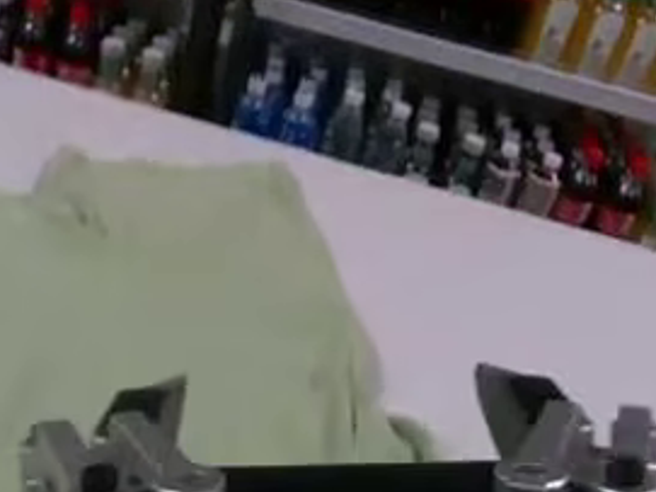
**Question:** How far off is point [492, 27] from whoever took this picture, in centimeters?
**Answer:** I'd say 128.8 cm.

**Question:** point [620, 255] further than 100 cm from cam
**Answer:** Nope.

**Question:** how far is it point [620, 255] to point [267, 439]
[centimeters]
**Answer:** Straight line: 36.5 cm.

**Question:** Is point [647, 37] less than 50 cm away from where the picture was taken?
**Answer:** Nope.

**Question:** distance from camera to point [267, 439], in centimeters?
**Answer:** 35.3 cm.

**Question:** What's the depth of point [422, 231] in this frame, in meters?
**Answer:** 0.561 m from the camera.

